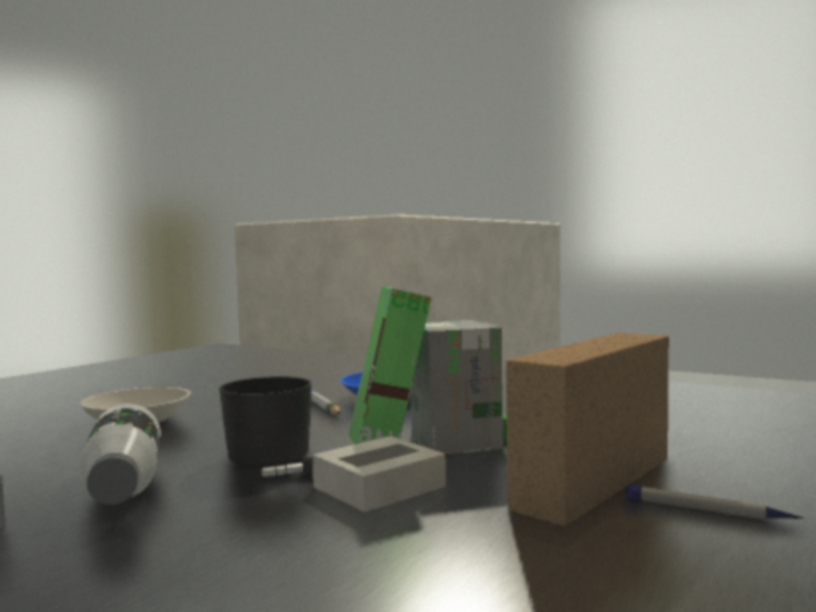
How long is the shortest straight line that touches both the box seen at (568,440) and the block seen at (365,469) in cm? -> 5.9
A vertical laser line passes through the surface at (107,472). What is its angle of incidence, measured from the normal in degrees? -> 90
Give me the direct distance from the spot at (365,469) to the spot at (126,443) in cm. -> 16.1
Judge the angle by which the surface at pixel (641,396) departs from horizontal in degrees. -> 90
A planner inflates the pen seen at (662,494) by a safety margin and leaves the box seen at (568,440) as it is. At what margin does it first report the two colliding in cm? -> 0.7
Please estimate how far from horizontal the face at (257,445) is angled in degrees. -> 85
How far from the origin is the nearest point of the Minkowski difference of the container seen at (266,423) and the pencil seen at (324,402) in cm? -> 8.7
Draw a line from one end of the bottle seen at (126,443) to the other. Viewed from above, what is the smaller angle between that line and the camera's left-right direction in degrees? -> 72
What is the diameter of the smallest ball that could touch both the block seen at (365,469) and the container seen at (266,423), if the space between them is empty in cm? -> 6.2
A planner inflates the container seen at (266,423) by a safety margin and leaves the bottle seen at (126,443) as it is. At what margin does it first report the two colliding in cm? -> 4.9
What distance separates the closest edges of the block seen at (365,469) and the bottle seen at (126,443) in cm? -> 10.7
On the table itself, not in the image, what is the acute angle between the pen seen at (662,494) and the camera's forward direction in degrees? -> 60
